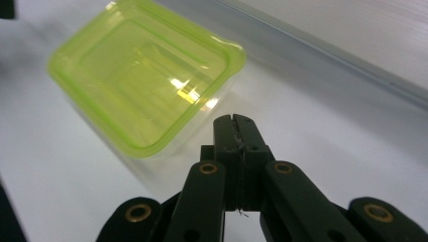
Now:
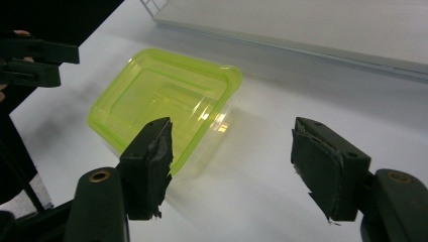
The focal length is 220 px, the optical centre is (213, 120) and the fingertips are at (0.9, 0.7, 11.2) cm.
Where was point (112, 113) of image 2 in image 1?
[80, 64]
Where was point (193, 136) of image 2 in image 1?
[180, 116]
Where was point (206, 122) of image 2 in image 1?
[197, 102]
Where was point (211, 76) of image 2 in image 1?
[209, 48]
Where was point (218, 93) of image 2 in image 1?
[215, 71]
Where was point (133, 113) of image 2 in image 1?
[106, 69]
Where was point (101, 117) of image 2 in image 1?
[65, 66]
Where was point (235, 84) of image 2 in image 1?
[236, 65]
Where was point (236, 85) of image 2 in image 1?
[237, 67]
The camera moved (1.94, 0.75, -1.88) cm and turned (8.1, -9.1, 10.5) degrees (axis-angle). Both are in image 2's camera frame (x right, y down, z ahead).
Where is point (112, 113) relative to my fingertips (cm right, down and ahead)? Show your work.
In image 1: (80, 64)
Lens distortion: small
Corrected for the turn = (80, 64) rotated by (-8.1, 9.1, -10.5) degrees = (121, 119)
Disparity in x = 121 − 112 = 9 px, too small to triangulate
Estimated depth ≈ 23.6 cm
Right of the camera = (x − centre x) × depth ÷ focal length = (112 − 213) × 23.6 ÷ 220 = -10.8 cm
Down from the camera = (y − centre y) × depth ÷ focal length = (113 − 120) × 23.6 ÷ 220 = -0.8 cm
Offset = (right, down, depth) − fingertips = (-10.8, -0.8, 23.6) − (0.9, 0.7, 11.2) = (-11.7, -1.5, 12.4) cm
Between the fingers? no
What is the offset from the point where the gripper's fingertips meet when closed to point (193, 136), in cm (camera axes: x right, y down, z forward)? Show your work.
In image 1: (180, 116)
Lens distortion: small
Corrected for the turn = (180, 116) rotated by (-8.1, 9.1, -10.5) degrees = (218, 150)
Disparity in x = 218 − 193 = 25 px
Pixels from centre = 218 − 213 = 5 px
Depth = (focal length × move right − pixels from centre × move ahead) ÷ disparity = (220 × 1.94 − 5 × (-1.88)) ÷ 25 = (426.8 − (-9.4)) ÷ 25 = 436.2 ÷ 25 = 17.4 cm
Right of the camera = (x − centre x) × depth ÷ focal length = (193 − 213) × 17.4 ÷ 220 = -1.6 cm
Down from the camera = (y − centre y) × depth ÷ focal length = (136 − 120) × 17.4 ÷ 220 = 1.3 cm
Offset = (right, down, depth) − fingertips = (-1.6, 1.3, 17.4) − (0.9, 0.7, 11.2) = (-2.5, 0.6, 6.2) cm
Between the fingers? no
